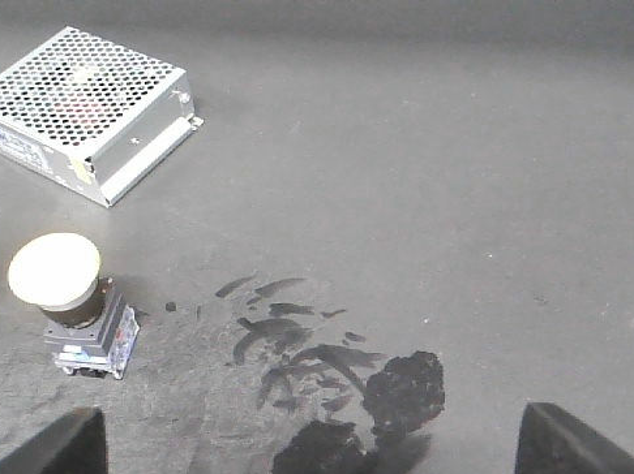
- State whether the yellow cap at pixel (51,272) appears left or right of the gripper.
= left
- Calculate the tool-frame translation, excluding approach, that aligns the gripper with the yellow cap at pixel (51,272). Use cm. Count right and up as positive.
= (-11.4, -2.4)
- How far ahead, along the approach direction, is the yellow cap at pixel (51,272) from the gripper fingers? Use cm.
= 17.1
